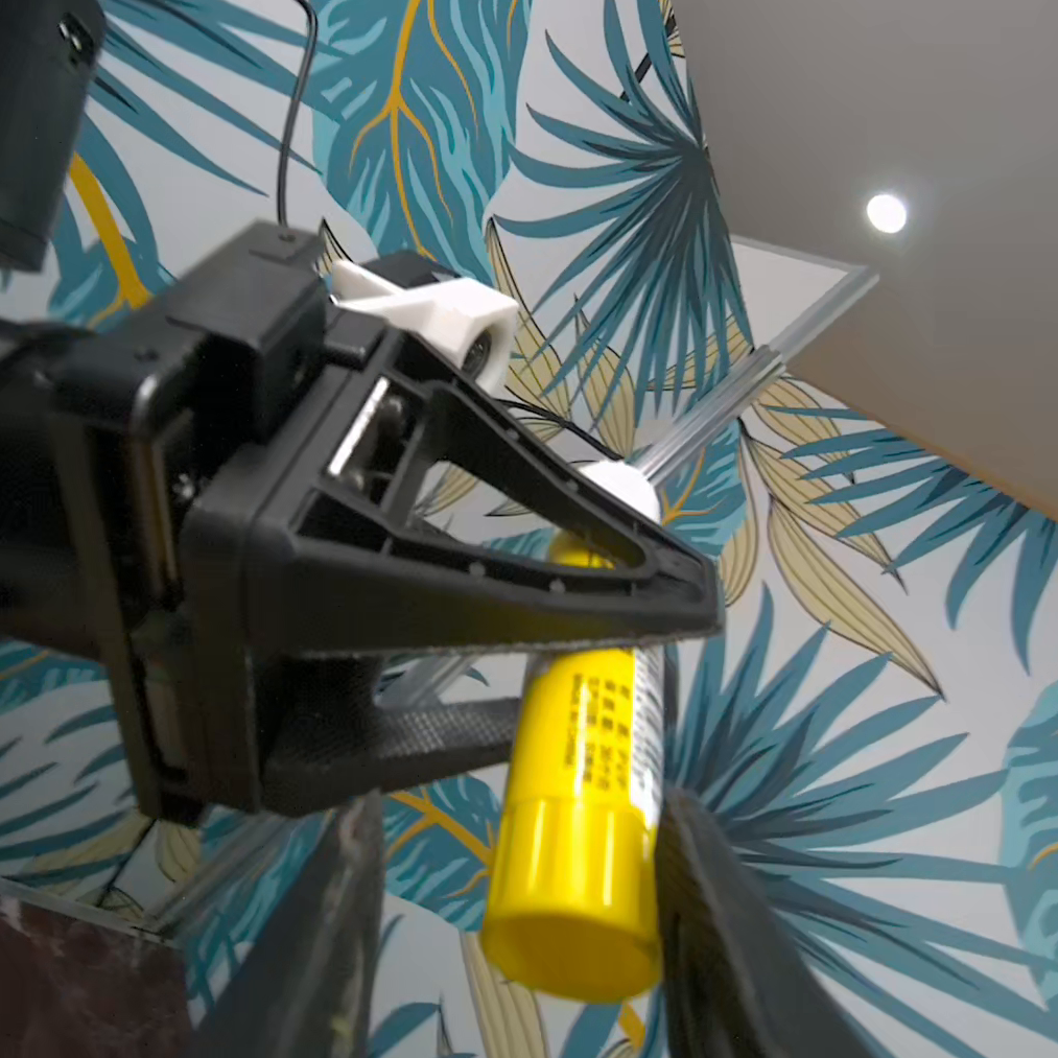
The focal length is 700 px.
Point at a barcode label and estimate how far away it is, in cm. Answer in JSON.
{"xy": [648, 695], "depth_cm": 11.9}
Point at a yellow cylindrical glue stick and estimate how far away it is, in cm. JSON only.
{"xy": [570, 913], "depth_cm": 8.9}
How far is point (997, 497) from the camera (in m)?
0.699
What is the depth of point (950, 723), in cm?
60.5
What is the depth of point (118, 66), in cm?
47.1
